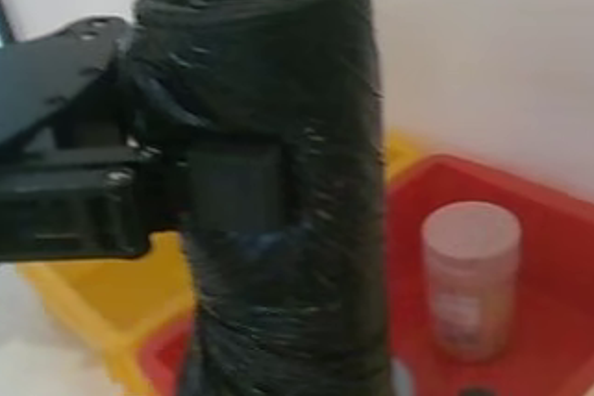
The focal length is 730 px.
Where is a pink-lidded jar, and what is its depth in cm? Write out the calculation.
Position in the image: (470, 239)
Endpoints: (471, 202), (471, 359)
Span in pixels = 359 - 202 = 157 px
True span ≈ 8.8 cm
Depth = focal length × true span / span in pixels = 730 × 8.8 / 157 = 40.9 cm
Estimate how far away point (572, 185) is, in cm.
43.0
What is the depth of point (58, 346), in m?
0.479
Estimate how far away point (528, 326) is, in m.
0.423
